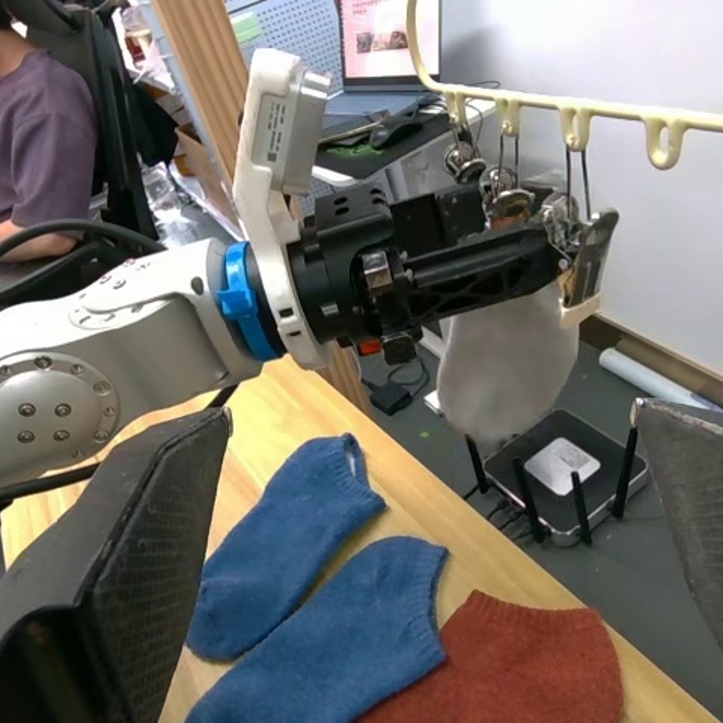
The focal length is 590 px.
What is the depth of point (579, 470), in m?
1.148
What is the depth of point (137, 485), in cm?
7.1
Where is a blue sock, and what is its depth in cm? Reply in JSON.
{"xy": [317, 500], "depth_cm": 40.7}
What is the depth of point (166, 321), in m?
0.218
